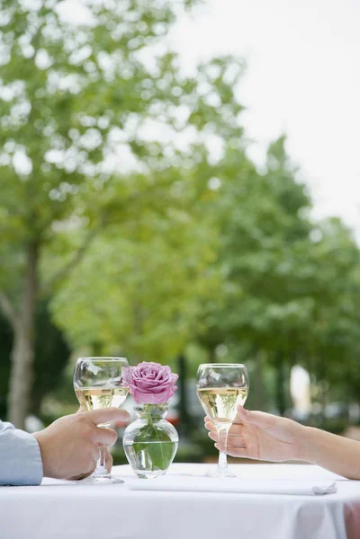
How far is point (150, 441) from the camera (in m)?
1.940
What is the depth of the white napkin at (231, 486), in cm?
179.0
